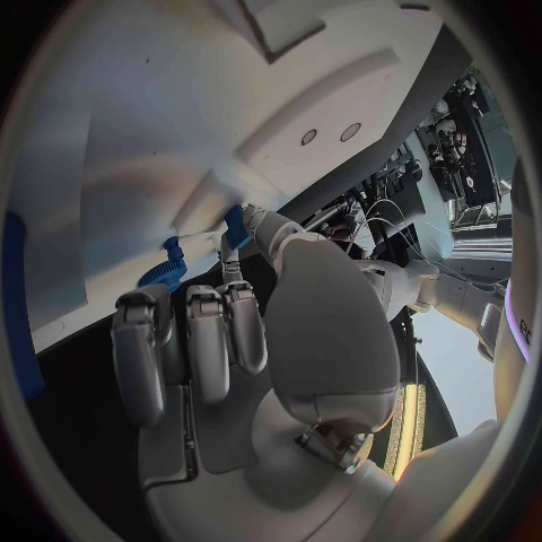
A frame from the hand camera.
the gear range from camera: 6 inches
